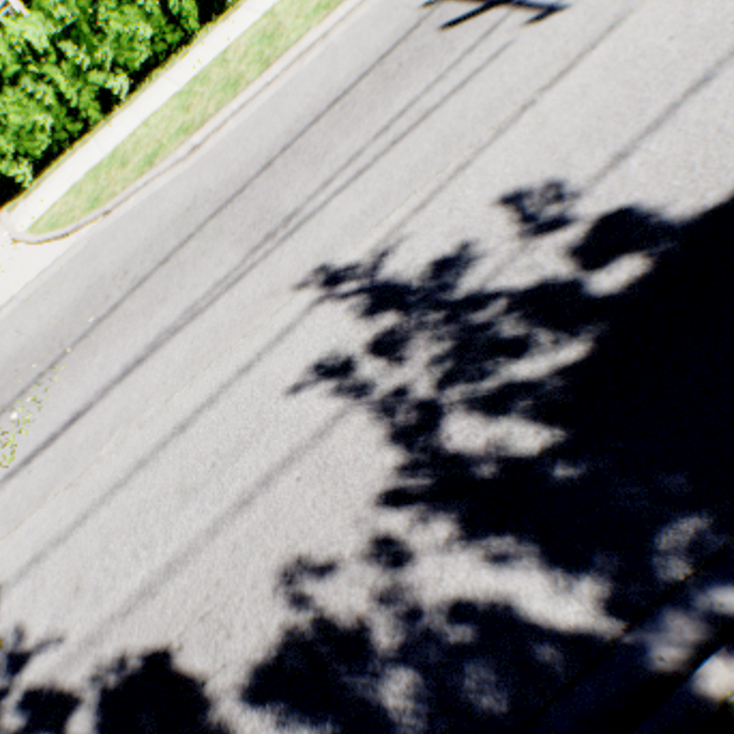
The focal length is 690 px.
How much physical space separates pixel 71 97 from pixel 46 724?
12059 mm

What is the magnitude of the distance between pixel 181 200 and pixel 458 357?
5285 mm

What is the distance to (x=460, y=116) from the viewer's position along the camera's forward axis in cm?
718

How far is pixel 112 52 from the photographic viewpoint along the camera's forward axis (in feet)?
38.9

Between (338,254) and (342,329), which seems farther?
(338,254)

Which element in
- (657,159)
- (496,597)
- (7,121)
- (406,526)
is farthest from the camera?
(7,121)

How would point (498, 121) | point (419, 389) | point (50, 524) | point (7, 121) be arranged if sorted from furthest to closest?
1. point (7, 121)
2. point (498, 121)
3. point (50, 524)
4. point (419, 389)

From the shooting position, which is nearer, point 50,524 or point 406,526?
point 406,526

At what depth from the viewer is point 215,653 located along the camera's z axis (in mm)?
4516

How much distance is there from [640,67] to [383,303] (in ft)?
9.54

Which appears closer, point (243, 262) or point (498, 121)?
point (498, 121)

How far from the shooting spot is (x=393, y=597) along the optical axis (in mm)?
4288

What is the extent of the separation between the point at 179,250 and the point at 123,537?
12.8 feet

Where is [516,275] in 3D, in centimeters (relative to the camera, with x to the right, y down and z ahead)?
(107, -68, 554)

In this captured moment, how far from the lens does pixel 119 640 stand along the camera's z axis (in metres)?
4.92

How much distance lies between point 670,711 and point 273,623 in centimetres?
230

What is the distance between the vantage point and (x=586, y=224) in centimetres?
556

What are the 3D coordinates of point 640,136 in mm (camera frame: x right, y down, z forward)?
(2039, -1766, 5888)

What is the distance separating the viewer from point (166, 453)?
600cm

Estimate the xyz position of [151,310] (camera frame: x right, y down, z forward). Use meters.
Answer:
(-2.50, -0.66, 7.63)

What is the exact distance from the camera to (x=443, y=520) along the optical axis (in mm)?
4498

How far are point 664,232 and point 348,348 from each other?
7.78 feet

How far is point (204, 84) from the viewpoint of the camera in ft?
35.4
